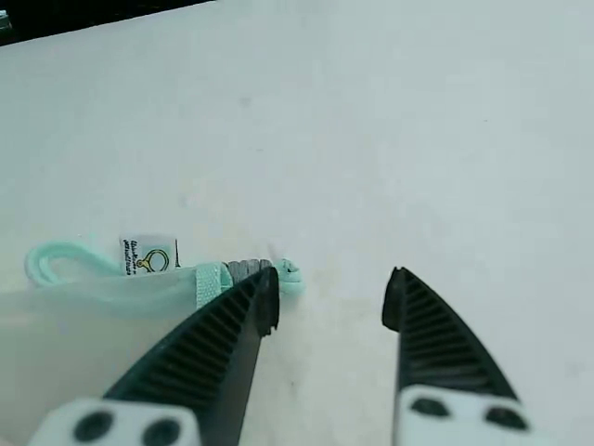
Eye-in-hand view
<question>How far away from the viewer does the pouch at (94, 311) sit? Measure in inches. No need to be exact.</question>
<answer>8</answer>
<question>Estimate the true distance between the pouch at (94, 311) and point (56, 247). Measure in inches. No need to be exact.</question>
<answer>2</answer>
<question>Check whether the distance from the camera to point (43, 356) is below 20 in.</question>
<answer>Yes</answer>
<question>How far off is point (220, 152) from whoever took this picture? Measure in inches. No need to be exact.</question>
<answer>10</answer>
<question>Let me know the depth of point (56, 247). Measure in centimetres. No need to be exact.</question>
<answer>23</answer>
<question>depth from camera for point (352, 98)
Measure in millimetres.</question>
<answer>279</answer>
